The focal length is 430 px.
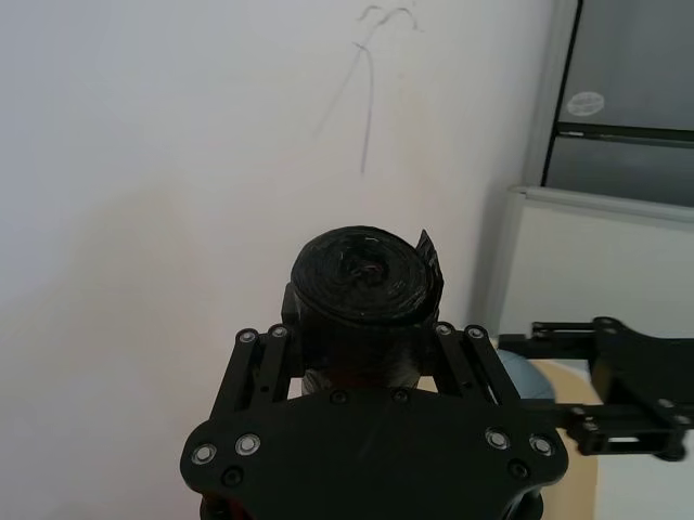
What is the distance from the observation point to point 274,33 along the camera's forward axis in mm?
266

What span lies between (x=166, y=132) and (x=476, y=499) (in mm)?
218

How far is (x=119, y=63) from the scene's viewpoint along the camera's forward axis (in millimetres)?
195

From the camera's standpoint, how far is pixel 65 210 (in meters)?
0.193

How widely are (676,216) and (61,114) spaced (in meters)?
0.857

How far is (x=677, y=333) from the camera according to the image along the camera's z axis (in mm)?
756

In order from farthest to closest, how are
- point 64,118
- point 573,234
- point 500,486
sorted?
point 573,234 > point 64,118 > point 500,486

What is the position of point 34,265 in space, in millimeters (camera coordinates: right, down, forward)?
(-139, 2, 188)

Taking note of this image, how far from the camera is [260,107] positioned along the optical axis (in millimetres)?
274

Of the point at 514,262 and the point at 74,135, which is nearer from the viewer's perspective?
the point at 74,135

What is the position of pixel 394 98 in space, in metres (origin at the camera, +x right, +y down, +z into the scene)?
(0.047, -0.160, 0.415)

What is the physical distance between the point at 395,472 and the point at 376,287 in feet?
0.218

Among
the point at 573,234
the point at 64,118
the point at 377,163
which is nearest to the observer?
the point at 64,118

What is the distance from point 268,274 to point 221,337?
2.42 inches

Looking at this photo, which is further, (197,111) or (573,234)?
(573,234)

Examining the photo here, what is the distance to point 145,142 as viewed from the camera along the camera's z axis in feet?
0.710

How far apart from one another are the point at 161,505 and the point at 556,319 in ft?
2.576

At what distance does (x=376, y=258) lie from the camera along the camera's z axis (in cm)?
15.6

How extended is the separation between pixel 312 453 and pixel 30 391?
17.2 centimetres

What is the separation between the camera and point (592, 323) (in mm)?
264

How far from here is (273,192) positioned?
313 mm

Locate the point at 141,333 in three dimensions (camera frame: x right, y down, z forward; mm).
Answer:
(-119, 42, 248)

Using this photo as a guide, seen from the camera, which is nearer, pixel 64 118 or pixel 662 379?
pixel 64 118
